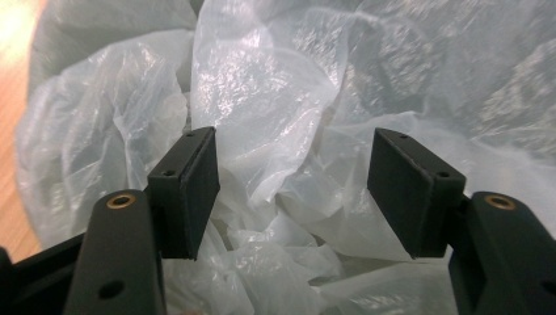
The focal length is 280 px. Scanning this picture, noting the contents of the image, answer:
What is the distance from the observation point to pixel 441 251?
0.08m

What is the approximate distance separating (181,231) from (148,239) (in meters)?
0.02

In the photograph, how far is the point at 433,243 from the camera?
8.0 centimetres

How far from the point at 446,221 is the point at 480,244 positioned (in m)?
0.02

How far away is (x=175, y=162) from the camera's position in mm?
85

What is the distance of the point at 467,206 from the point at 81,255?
92 millimetres

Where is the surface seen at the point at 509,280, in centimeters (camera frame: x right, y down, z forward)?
(4.3, 2.3, 5.1)

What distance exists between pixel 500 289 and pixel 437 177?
0.098 ft

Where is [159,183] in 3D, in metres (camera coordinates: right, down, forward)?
(-0.032, 0.007, 0.077)

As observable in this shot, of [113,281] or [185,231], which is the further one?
[185,231]

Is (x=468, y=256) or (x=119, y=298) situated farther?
(x=468, y=256)

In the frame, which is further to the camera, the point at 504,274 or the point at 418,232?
the point at 418,232

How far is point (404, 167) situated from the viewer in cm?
8.9

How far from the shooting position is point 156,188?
77 mm

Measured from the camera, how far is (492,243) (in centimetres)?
5.9

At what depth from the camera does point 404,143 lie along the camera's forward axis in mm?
98

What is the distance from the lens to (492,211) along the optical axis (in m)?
0.07

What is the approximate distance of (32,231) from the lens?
265mm

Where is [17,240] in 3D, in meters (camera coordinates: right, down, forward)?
(-0.241, 0.078, 0.262)

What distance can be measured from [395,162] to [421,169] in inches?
0.58
